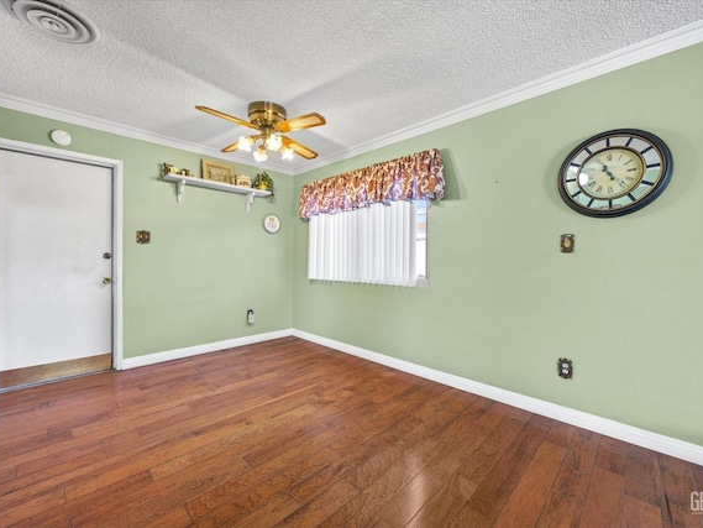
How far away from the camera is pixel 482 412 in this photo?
2362 millimetres

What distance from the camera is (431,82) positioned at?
235 centimetres

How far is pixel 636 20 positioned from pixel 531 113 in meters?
0.71

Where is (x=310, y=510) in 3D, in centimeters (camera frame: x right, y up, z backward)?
(-20, -117, -141)

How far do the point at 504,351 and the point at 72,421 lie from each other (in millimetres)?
3374

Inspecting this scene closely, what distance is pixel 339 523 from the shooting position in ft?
4.40

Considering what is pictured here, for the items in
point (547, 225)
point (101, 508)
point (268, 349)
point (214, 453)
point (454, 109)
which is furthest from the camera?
point (268, 349)

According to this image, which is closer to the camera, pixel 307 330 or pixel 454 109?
pixel 454 109

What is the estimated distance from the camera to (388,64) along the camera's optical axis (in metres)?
2.14

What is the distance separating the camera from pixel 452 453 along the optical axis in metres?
1.86

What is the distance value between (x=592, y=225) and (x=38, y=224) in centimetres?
467

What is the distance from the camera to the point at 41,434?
1.93 metres

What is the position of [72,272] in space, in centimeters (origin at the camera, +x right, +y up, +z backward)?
(-277, -9, -286)

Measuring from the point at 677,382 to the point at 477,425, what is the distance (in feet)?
3.98

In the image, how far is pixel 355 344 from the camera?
3.69 metres

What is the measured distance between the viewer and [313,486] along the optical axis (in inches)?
61.2

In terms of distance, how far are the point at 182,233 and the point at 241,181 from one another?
0.99 meters

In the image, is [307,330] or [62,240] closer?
[62,240]

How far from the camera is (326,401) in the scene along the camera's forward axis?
2.49m

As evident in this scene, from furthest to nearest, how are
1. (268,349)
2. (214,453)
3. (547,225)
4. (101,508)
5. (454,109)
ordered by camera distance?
(268,349)
(454,109)
(547,225)
(214,453)
(101,508)

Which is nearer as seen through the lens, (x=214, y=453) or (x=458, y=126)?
(x=214, y=453)

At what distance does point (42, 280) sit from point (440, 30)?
154 inches

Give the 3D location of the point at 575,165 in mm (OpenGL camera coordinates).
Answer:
(1601, 709, -2176)
